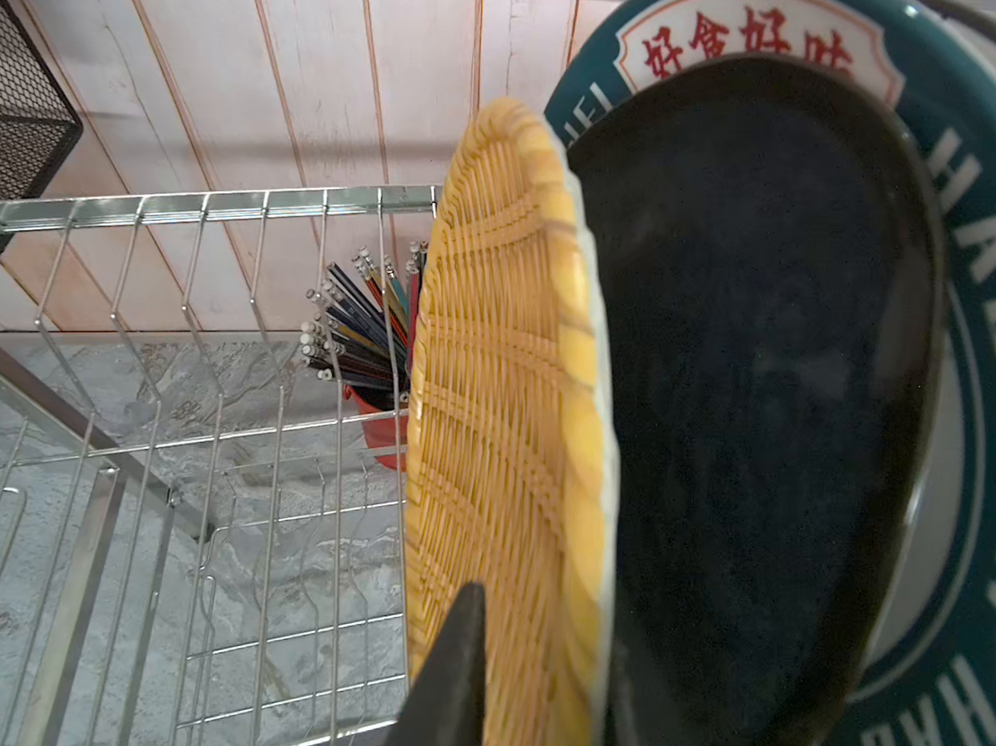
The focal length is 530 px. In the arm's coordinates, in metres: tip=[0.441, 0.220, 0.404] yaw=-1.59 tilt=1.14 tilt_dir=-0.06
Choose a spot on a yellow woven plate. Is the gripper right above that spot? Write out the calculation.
Yellow woven plate: pixel (513, 440)
Going straight down, the gripper lands at: (531, 609)
Offset right in the picture ≈ -0.002 m
Offset up in the picture ≈ 0.048 m
Picture right, in the arm's axes = (cos(yaw), sin(yaw)) = (cos(-1.59), sin(-1.59)) = (-0.019, -1.000)
Picture up, in the arm's axes = (-sin(yaw), cos(yaw)) = (1.000, -0.019)
Move = offset right × picture right + offset up × picture up = -0.002 × (-0.019, -1.000) + 0.048 × (1.000, -0.019) = (0.048, 0.001) m
New position = tip + move = (0.441, 0.220) + (0.048, 0.001) = (0.489, 0.221) m
Length of the move = √(0.048² + 0.001²) = 0.048 m
Lined up (within 0.02 m)? 0.048 ≥ 0.02, so no
